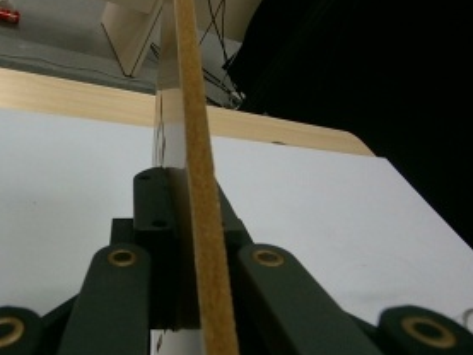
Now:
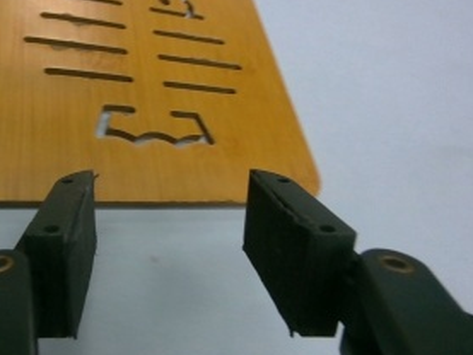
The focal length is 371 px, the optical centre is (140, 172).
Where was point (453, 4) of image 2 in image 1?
[246, 175]
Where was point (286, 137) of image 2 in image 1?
hidden
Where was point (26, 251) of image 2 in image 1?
on the gripper
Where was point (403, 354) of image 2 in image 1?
on the gripper
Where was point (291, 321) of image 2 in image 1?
on the gripper
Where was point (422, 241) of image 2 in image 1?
out of view
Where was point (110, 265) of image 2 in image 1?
out of view
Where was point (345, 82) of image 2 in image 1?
hidden
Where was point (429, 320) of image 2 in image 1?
on the gripper
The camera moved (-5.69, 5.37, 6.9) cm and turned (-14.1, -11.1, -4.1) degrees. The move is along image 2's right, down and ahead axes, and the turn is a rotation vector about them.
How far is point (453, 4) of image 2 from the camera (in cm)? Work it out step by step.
Match in image 1: (246, 175)
Lens distortion: small
Corrected for the turn = (246, 175) rotated by (14.1, 11.1, 4.1) degrees = (337, 90)
Shift in x = 337 - 453 = -116 px
Pixels from centre = 337 - 140 = 197 px
Depth = (focal length · move right - pixels from centre · move ahead) / shift = (371 · (-5.69) - 197 · 6.9) / (-116) = (-2110.99 - 1359.3) / (-116) = -3470.29 / (-116) = 29.9 cm
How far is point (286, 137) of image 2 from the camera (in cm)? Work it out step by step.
Match in image 1: hidden, so can't triangulate
Depth ≈ 16.1 cm
